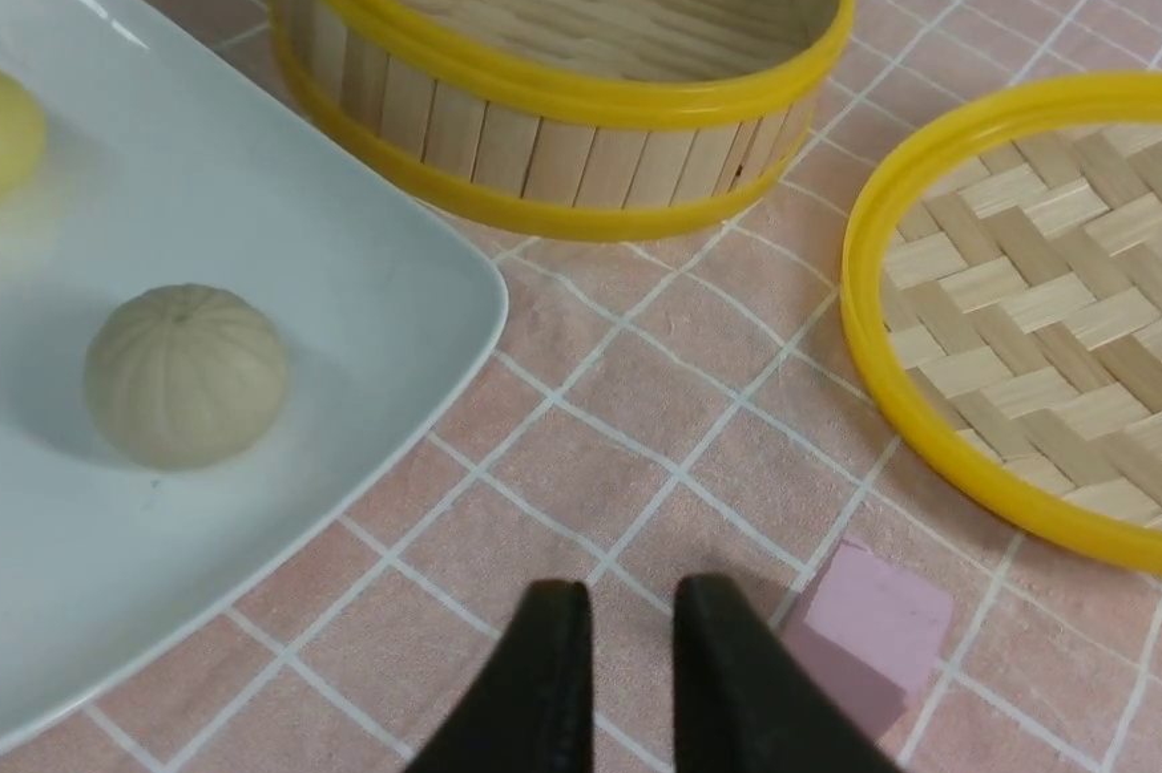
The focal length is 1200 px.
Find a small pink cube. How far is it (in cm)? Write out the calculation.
Pixel: (864, 628)
Endpoints: (804, 591), (927, 679)
Size in pixels = √((927 − 804)² + (679 − 591)²) = 151 px
Actual size ≈ 3.7 cm
Depth = focal length × actual size ÷ size in pixels = 1200 × 3.7 ÷ 151 = 29.4 cm
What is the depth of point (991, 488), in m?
0.380
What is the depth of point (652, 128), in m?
0.402
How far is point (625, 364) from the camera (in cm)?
40.0
